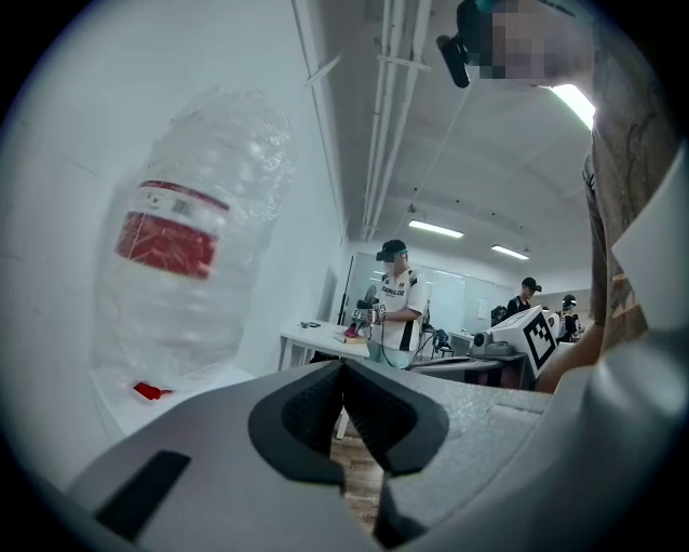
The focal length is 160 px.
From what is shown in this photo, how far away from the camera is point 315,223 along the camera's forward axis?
1.42 meters

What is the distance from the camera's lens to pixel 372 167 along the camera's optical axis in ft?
6.17

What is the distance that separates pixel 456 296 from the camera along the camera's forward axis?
4.20 metres

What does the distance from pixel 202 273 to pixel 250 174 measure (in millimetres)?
155

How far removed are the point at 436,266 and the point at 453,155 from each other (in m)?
3.07

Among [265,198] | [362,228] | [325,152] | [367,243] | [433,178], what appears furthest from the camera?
[367,243]

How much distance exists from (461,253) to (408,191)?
109.80 inches

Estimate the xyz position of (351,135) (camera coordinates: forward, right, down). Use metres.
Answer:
(1.766, 0.093, -1.884)

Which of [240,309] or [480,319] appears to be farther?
[480,319]

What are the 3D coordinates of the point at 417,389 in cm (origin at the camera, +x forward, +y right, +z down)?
(6.3, 3.4, 5.3)

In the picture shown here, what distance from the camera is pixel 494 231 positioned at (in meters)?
3.48

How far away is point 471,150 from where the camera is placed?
1.95 meters

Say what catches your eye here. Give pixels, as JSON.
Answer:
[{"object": "bottle", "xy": [181, 280]}]

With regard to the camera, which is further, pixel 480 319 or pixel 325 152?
pixel 480 319

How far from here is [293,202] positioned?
912 millimetres

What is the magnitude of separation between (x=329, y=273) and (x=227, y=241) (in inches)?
95.00

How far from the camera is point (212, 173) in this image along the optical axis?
15.5 cm

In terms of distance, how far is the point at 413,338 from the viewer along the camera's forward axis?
1.19 m
